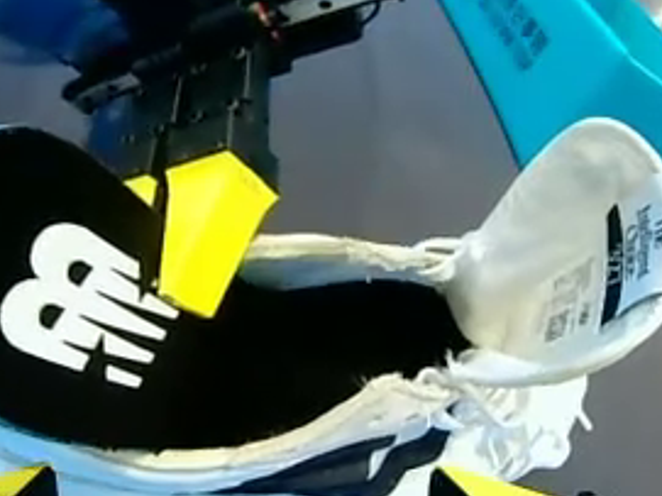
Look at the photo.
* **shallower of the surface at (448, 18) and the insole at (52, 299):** insole at (52, 299)
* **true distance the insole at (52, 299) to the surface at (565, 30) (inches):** 17.0
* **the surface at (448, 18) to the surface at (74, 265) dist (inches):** 22.6
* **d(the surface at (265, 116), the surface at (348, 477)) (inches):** 4.6
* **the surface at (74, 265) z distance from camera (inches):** 3.8
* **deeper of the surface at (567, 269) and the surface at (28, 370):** surface at (567, 269)
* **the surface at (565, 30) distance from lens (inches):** 14.9
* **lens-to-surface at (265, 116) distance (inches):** 5.8
